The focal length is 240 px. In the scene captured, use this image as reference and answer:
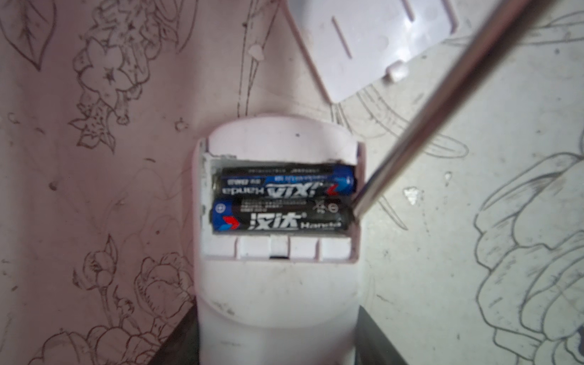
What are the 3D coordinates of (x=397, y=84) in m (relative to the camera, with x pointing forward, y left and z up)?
(0.088, -0.037, 0.033)

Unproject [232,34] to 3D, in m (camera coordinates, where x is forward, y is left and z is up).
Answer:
(0.083, 0.021, 0.049)

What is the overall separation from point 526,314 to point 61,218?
18.7 centimetres

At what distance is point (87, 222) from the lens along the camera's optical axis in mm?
88

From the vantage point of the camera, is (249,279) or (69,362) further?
(69,362)

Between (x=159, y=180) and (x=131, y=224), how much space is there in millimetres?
21

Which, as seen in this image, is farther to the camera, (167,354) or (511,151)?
(511,151)

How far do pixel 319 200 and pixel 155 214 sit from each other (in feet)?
0.21

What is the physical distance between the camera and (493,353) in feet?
0.34

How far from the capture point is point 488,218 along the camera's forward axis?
0.314 feet

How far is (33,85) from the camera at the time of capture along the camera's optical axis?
8.2 cm

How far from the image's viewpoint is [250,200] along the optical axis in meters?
0.08

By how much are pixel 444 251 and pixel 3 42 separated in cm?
17.9

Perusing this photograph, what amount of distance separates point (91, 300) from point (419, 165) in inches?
5.47

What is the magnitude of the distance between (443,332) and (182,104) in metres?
0.13

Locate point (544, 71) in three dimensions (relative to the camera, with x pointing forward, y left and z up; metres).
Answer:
(0.090, -0.088, 0.036)

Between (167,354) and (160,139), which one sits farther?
(160,139)

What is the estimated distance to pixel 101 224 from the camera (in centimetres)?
8.9

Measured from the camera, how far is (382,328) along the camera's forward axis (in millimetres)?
99

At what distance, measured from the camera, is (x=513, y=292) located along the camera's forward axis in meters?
0.10

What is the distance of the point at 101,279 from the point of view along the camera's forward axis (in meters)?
0.09
